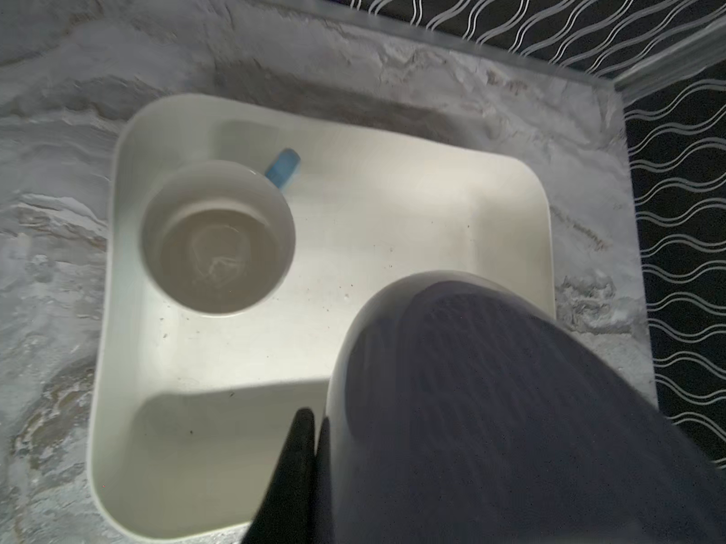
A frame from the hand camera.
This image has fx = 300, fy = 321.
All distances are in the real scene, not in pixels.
Input: Between the spot at pixel 431,54 and the spot at pixel 332,102, how far is it?
Output: approx. 15.1 centimeters
Input: What's nearer the camera in this picture, the spot at pixel 469,204 or the spot at pixel 7,325?
Output: the spot at pixel 7,325
Input: Guess how far the spot at pixel 332,102 is from the lens.
Output: approx. 30.8 centimeters
Input: which is nearer, the spot at pixel 576,215 or the spot at pixel 80,220
Output: the spot at pixel 80,220
Input: Is the spot at pixel 278,488 further back in the scene than the spot at pixel 431,54?
Output: nope
Input: So how far is the spot at pixel 278,488 from the spot at pixel 80,220?
Output: approx. 26.2 centimeters
Input: How far from the spot at pixel 7,325 is the spot at pixel 469,204?
Output: approx. 43.4 centimeters
